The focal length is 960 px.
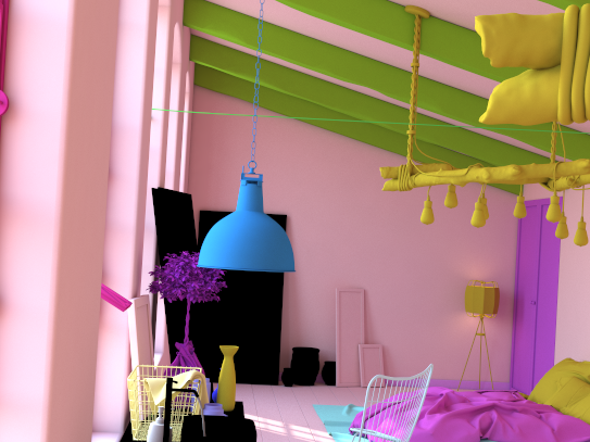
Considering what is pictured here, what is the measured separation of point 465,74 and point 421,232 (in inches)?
180

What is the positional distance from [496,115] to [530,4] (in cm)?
490

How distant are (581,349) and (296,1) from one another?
5515 millimetres

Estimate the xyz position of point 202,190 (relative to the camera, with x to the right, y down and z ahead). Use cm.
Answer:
(-122, -40, 1274)

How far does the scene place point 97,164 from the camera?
3672mm

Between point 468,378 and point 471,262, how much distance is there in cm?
157

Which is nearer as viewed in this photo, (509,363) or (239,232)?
(239,232)

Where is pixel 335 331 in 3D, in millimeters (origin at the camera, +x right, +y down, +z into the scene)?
(538, 1478, 12842)

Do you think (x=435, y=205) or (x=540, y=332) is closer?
(x=540, y=332)

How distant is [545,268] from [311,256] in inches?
120

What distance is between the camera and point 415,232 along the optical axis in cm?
1294

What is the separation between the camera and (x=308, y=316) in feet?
42.1

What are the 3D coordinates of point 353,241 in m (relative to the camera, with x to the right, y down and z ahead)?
(0.79, 0.28, 12.88)

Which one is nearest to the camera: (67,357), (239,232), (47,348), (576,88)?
(576,88)

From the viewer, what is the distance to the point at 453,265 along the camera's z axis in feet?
42.6

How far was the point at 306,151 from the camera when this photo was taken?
42.2 ft

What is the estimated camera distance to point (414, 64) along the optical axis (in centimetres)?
715

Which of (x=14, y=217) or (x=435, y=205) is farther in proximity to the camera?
(x=435, y=205)

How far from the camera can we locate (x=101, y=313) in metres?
5.52

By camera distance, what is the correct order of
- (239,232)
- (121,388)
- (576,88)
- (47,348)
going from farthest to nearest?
(121,388) > (239,232) > (47,348) > (576,88)

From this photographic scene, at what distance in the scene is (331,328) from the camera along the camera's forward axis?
1284cm

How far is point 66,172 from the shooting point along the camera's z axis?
2983mm

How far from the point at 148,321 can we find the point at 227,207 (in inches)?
277
